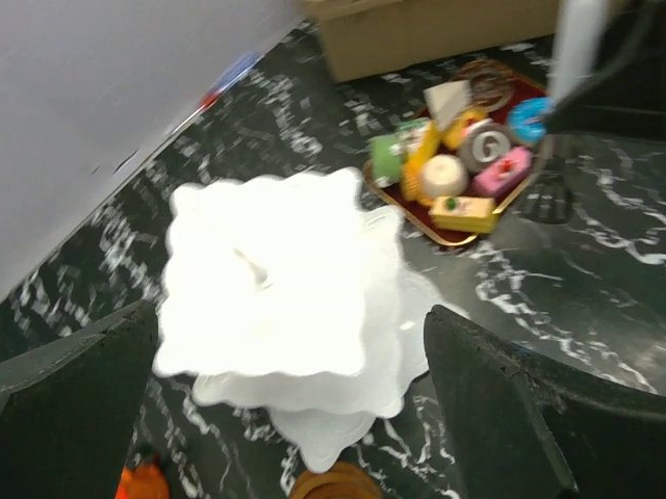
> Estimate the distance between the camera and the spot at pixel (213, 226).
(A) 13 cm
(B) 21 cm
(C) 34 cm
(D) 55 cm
(C) 34 cm
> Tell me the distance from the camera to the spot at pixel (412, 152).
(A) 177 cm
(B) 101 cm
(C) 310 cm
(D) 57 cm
(D) 57 cm
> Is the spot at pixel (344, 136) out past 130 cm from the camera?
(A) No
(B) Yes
(A) No
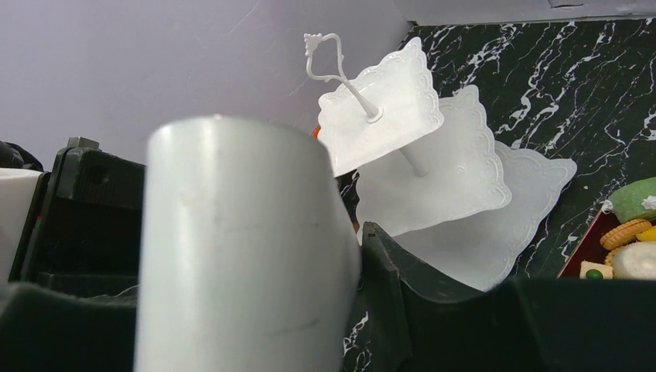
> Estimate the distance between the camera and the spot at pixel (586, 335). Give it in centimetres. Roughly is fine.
3 cm
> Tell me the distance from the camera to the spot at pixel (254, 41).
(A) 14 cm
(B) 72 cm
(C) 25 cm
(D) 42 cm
(B) 72 cm
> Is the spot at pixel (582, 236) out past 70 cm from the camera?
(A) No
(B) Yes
(A) No
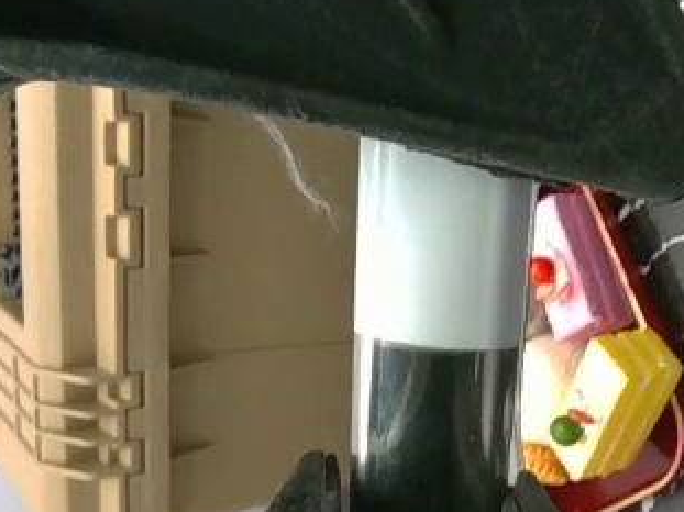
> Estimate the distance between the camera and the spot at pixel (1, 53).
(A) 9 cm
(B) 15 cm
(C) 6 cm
(A) 9 cm
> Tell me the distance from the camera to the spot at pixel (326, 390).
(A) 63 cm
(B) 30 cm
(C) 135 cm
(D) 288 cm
(A) 63 cm
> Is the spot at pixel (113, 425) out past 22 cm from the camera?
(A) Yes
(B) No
(A) Yes
